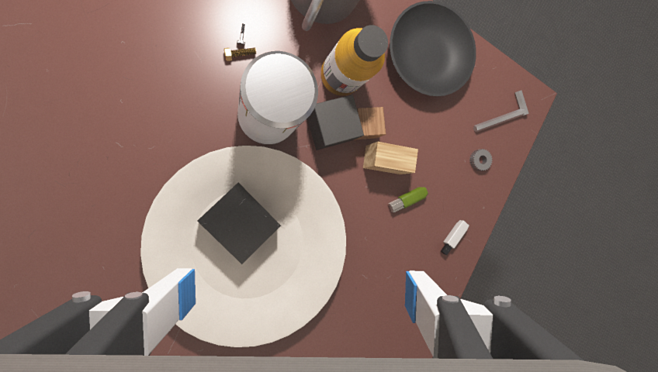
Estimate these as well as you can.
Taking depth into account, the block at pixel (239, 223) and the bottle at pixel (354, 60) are 7.9 inches apart.
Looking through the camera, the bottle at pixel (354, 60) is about 15.0 inches away.
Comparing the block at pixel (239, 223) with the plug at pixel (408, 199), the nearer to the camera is the block.
